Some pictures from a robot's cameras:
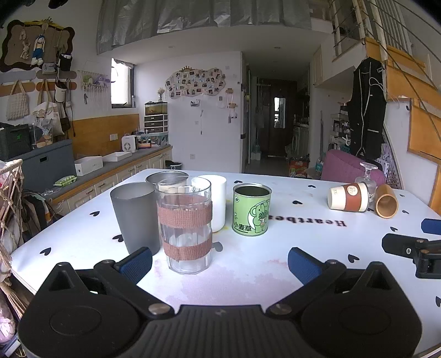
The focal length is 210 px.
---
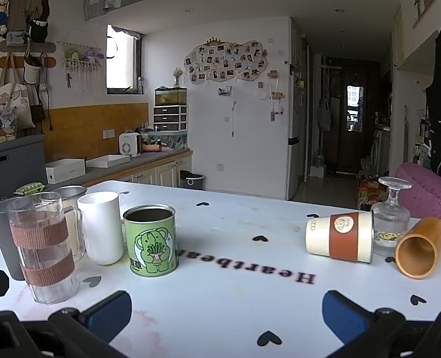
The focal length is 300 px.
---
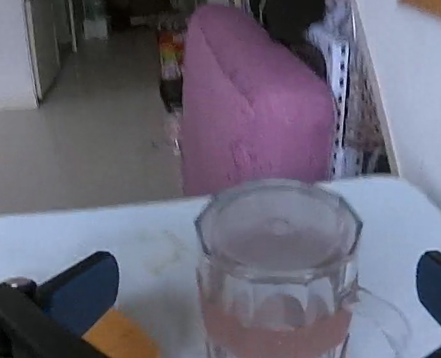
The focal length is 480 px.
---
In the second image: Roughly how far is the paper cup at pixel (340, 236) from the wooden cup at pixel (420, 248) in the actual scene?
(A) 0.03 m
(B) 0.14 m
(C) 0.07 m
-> B
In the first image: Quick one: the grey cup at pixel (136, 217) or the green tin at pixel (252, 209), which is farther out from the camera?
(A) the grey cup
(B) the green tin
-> B
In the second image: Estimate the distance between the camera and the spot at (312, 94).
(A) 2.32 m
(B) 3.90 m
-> B
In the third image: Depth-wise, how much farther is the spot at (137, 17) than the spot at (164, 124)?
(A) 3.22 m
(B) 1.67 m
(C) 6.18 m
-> B
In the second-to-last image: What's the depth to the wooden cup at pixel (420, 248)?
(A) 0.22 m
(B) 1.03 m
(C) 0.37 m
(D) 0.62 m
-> C
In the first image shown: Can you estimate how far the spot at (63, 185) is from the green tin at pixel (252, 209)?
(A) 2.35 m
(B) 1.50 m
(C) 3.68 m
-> B
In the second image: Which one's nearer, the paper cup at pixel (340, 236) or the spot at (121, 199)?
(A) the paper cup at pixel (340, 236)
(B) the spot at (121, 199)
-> A
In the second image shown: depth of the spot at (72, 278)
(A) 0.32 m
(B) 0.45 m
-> A
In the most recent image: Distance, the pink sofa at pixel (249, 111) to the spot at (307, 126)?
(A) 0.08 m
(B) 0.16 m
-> A
